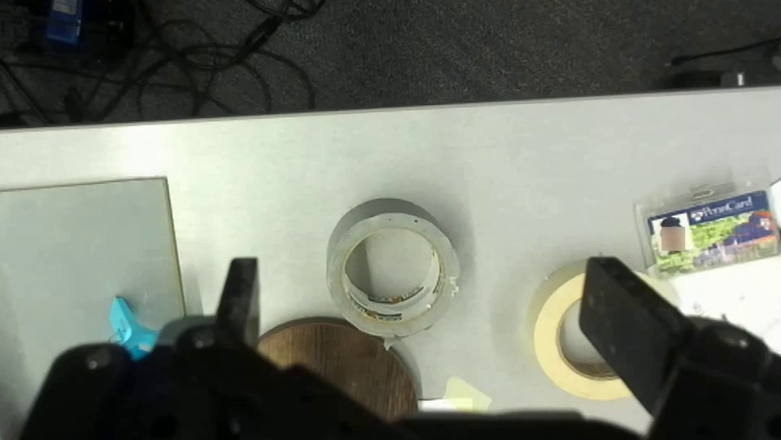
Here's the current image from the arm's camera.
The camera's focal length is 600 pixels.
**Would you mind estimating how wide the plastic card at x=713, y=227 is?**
approximately 5.6 cm

